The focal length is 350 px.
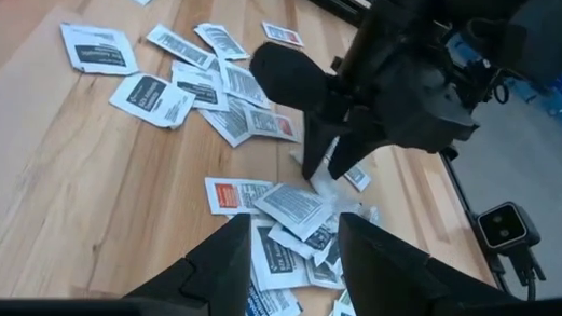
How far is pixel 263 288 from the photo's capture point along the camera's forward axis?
22.8 cm

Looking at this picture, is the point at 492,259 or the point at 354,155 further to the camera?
the point at 492,259

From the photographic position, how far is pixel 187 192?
249mm

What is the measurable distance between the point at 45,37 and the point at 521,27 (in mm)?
318

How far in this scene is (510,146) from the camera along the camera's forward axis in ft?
10.874

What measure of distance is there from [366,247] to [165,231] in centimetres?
17.0

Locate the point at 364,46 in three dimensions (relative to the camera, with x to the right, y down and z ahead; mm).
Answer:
(60, -80, 259)

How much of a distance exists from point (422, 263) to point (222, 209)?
0.197m

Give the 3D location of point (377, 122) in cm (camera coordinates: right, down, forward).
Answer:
(7.4, -2.7, 27.4)

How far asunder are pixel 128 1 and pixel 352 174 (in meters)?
0.289

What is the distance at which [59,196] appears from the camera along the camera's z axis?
0.200m

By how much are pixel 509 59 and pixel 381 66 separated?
8.3 cm

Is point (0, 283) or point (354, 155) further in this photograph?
point (354, 155)

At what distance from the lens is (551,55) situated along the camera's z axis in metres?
0.189

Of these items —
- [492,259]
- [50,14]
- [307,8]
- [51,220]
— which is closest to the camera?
[51,220]

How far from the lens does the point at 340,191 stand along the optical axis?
34.1 cm

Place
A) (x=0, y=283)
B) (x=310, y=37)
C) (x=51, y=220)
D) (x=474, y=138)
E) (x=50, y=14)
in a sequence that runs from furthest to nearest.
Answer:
(x=474, y=138), (x=310, y=37), (x=50, y=14), (x=51, y=220), (x=0, y=283)

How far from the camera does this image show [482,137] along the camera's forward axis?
3.074 metres

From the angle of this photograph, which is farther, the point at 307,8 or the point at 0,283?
the point at 307,8

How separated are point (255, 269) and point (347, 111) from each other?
0.136 m

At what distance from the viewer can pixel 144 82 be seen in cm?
28.8

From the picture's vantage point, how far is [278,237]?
257 millimetres

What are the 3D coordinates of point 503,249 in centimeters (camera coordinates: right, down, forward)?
(24.7, 10.2, 39.4)
